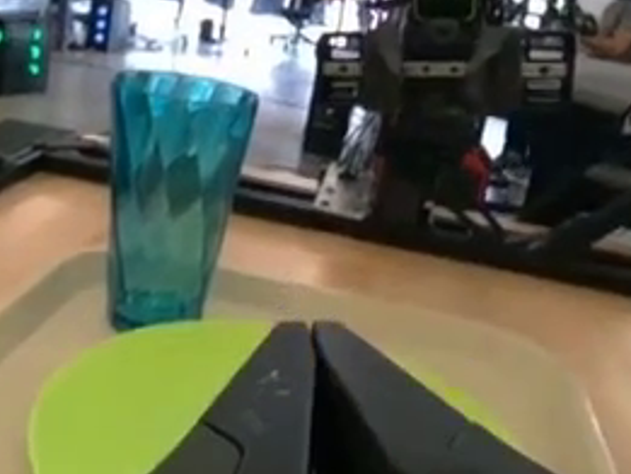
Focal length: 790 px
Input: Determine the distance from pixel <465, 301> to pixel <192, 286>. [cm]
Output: 25
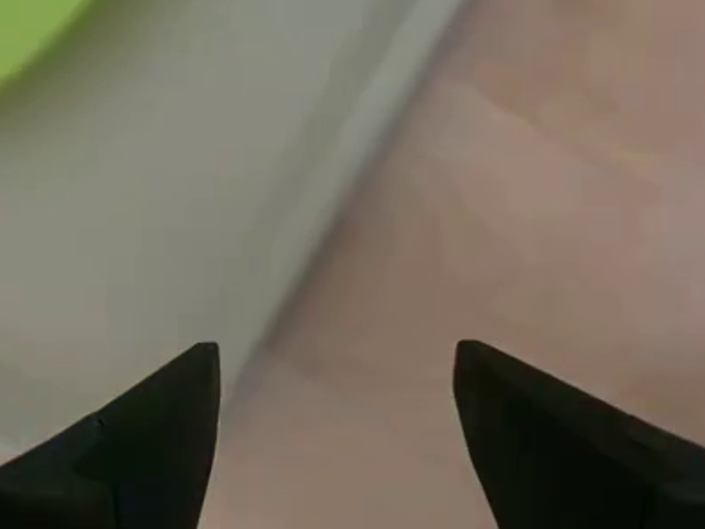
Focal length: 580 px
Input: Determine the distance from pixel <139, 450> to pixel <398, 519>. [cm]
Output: 13
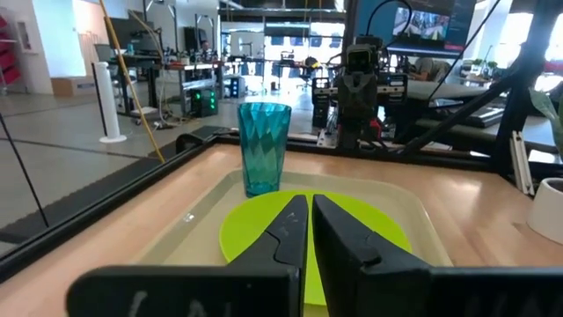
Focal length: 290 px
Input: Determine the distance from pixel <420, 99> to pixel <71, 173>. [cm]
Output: 289
